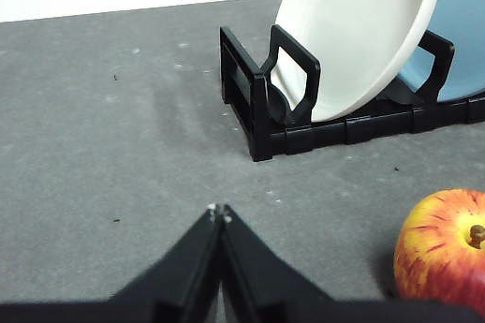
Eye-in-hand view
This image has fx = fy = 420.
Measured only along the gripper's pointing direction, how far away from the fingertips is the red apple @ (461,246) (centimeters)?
4.6
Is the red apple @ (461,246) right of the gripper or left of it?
right
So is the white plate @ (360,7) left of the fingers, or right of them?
right
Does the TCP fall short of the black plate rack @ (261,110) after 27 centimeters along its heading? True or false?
false
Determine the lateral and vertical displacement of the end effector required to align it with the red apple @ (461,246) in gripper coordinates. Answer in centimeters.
right: 10.8, down: 4.3
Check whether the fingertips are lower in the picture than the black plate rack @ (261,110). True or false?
true
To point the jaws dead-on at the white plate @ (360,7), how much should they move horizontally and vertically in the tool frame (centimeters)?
right: 12.4, up: 4.4
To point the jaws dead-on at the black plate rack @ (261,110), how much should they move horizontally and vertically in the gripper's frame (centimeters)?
right: 3.4, down: 2.9
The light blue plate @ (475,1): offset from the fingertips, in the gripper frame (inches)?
right: 9.4, up: 1.9, forward: 11.8
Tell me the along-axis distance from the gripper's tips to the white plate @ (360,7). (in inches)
11.0
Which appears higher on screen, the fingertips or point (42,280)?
the fingertips
